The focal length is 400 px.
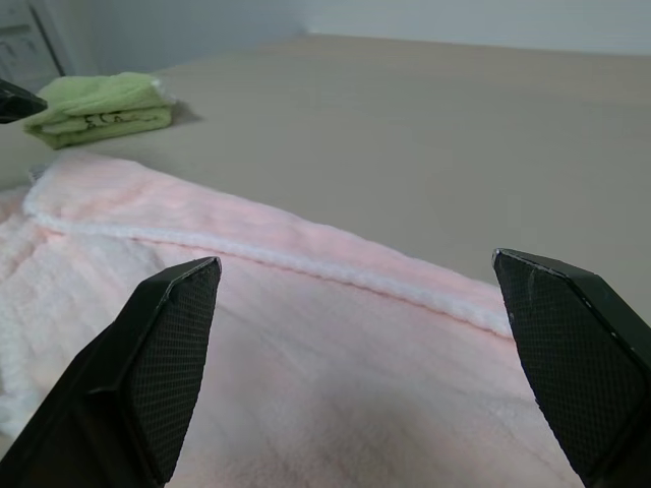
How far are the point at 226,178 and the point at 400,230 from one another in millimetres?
163

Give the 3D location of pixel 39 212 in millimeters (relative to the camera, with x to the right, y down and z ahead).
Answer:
(-213, -23, 303)

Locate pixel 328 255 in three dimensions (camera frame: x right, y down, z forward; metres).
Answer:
(0.005, 0.007, 0.231)

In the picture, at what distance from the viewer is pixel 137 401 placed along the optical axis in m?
0.06

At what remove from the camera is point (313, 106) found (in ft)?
1.52

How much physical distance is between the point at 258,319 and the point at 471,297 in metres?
0.10

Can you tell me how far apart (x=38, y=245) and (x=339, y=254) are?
21.3 cm

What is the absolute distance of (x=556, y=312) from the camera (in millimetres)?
77

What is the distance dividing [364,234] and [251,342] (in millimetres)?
99

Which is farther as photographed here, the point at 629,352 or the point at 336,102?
the point at 336,102

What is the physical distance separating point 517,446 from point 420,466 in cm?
3.4

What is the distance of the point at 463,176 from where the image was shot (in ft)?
0.96

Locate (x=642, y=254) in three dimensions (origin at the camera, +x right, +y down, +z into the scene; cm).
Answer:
(16.7, 0.6, 20.6)

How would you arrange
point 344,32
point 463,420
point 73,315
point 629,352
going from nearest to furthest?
point 629,352 < point 463,420 < point 73,315 < point 344,32

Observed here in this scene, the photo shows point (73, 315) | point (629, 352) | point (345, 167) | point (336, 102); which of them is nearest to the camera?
point (629, 352)

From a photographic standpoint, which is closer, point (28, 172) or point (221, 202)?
point (221, 202)

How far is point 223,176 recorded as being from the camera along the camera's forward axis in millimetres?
340

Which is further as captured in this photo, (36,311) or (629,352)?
(36,311)

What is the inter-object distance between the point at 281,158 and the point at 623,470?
326mm

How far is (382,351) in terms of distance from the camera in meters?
0.18

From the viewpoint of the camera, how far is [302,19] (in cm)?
85.4

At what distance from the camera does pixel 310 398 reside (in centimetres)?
16.0

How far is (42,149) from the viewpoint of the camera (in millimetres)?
450
